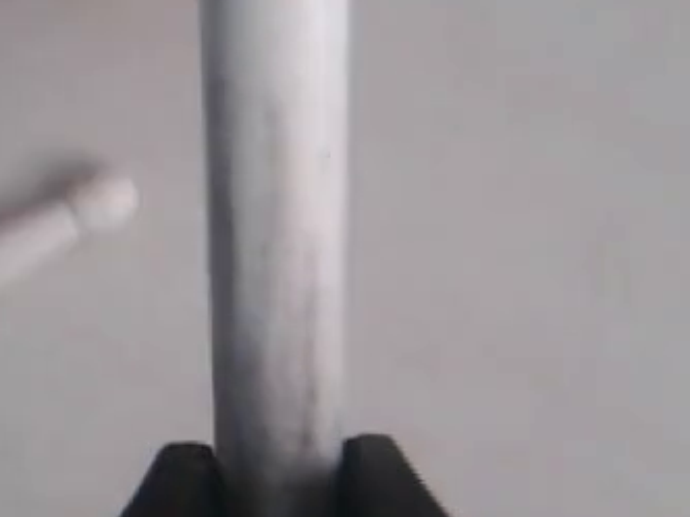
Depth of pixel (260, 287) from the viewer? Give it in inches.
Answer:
3.8 inches
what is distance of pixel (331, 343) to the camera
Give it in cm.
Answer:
10.1 centimeters
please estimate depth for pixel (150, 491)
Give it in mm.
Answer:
102 millimeters
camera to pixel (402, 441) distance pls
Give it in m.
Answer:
0.262 meters
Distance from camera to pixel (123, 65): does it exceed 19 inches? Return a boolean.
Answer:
False
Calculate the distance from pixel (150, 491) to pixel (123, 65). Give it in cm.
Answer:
19.5 centimeters
